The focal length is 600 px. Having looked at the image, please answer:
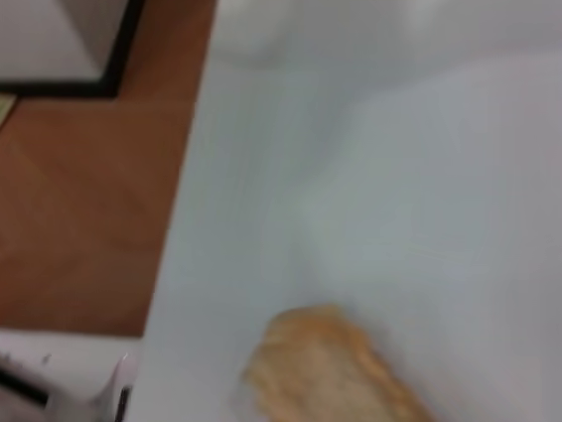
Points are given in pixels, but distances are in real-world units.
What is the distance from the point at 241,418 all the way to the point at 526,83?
0.832 feet

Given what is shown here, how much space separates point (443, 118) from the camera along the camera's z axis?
1.174ft

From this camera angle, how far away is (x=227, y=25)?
42.1cm

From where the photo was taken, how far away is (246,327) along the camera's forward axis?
30.4cm

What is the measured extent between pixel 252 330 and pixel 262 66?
7.15 inches

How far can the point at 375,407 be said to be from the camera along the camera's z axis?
242 mm

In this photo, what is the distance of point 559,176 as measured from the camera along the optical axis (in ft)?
1.079

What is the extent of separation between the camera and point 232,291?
1.035 ft

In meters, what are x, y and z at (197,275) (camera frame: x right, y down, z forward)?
(-0.045, 0.035, 0.323)

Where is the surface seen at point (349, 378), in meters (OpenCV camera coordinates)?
(0.028, 0.070, 0.249)

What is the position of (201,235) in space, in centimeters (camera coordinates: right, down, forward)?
(-4.5, 1.4, 33.5)

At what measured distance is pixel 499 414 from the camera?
27.0 centimetres

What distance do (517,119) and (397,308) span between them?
138mm

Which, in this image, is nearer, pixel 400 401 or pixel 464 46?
pixel 400 401

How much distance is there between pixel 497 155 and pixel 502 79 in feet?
0.187

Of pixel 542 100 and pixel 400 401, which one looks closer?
pixel 400 401

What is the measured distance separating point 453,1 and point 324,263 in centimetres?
21.2

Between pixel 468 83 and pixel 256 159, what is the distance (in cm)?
13.7

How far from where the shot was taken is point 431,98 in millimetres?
367

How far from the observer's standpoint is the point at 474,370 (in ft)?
0.921
